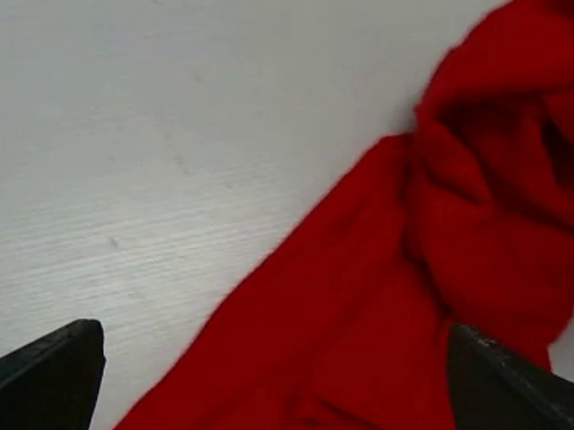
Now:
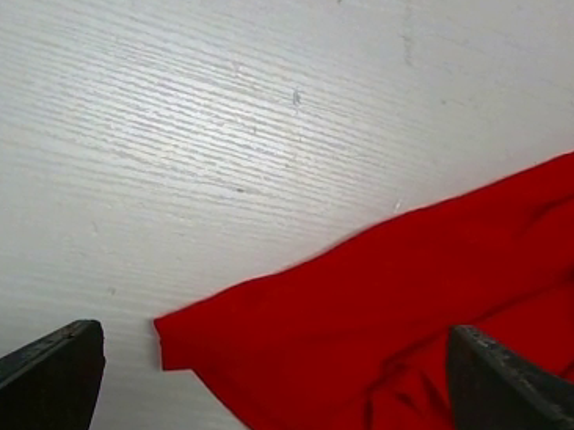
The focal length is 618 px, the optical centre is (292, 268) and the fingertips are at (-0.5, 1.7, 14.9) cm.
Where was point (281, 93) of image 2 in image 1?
[100, 245]
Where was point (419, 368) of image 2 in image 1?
[310, 392]
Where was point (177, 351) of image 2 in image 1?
out of view
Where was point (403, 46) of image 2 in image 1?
[177, 163]
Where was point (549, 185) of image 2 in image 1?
[344, 202]
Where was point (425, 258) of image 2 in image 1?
[274, 305]
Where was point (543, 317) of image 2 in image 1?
[392, 304]
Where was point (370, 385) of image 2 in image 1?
[281, 424]
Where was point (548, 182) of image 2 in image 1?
[342, 200]
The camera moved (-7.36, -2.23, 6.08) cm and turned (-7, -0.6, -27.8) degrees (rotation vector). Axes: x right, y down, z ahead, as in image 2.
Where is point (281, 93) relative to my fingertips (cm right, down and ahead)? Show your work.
Match in image 1: (100, 245)
Lens distortion: small
With the camera's turn undone = (100, 245) rotated by (7, 0.6, 27.8) degrees = (155, 84)
Disparity in x = 155 - 281 = -126 px
Pixels from centre = 155 - 292 = -137 px
Depth = (focal length * move right - pixels from centre * move ahead) / disparity = (618 * (-7.36) - (-137) * 6.08) / (-126) = (-4548.48 - (-832.96)) / (-126) = -3715.52 / (-126) = 29.5 cm
Right of the camera = (x - centre x) * depth / focal length = (281 - 292) * 29.5 / 618 = -0.5 cm
Down from the camera = (y - centre y) * depth / focal length = (93 - 268) * 29.5 / 618 = -8.4 cm
From the fingertips = (right, down, depth) - fingertips = (-0.5, -8.4, 29.5) - (-0.5, 1.7, 14.9) = (0.0, -10.1, 14.6) cm
Between the fingers? no
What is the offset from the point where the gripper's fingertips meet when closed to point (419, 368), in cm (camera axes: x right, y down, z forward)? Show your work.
Match in image 1: (310, 392)
Lens distortion: small
With the camera's turn undone = (310, 392) rotated by (7, 0.6, 27.8) degrees = (275, 314)
Disparity in x = 275 - 419 = -144 px
Pixels from centre = 275 - 292 = -17 px
Depth = (focal length * move right - pixels from centre * move ahead) / disparity = (618 * (-7.36) - (-17) * 6.08) / (-144) = (-4548.48 - (-103.36)) / (-144) = -4445.12 / (-144) = 30.9 cm
Right of the camera = (x - centre x) * depth / focal length = (419 - 292) * 30.9 / 618 = 6.3 cm
Down from the camera = (y - centre y) * depth / focal length = (368 - 268) * 30.9 / 618 = 5.0 cm
From the fingertips = (right, down, depth) - fingertips = (6.3, 5.0, 30.9) - (-0.5, 1.7, 14.9) = (6.8, 3.3, 16.0) cm
Between the fingers? no
